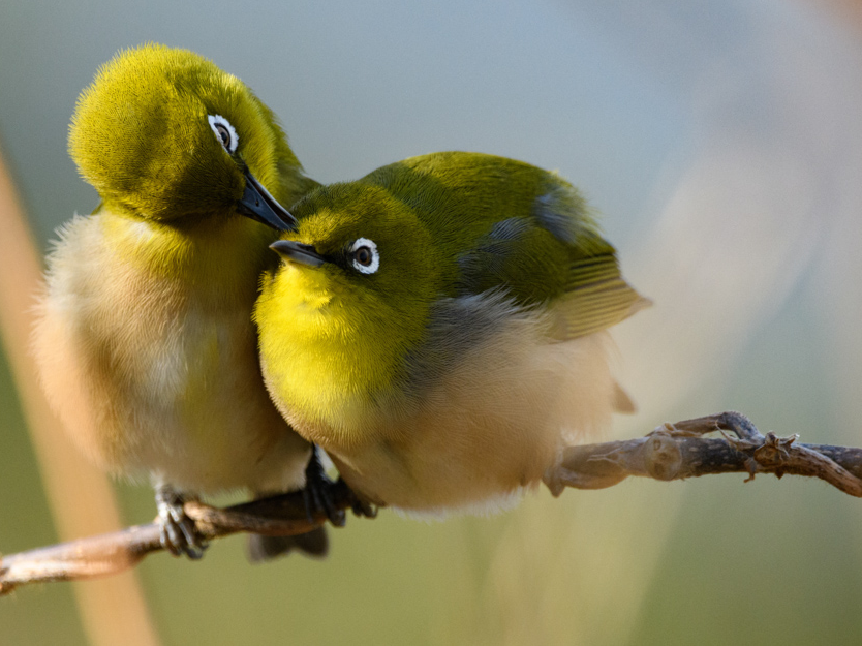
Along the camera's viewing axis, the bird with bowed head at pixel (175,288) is 0.197 metres out.
